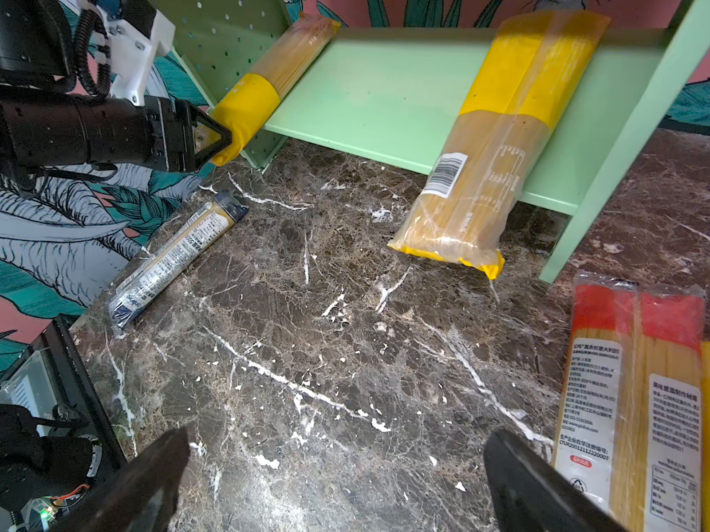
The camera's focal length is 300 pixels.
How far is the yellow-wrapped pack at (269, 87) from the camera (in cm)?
42.1
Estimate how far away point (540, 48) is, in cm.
26.0
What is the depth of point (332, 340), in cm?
37.7
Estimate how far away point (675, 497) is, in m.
0.206
